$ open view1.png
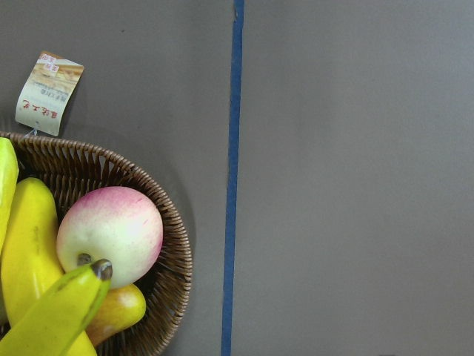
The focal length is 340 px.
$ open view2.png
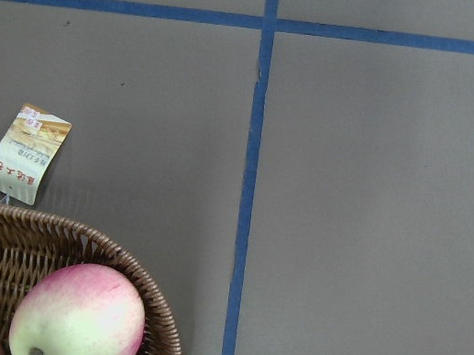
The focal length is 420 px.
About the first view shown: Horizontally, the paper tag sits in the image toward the left.
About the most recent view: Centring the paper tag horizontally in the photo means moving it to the right.
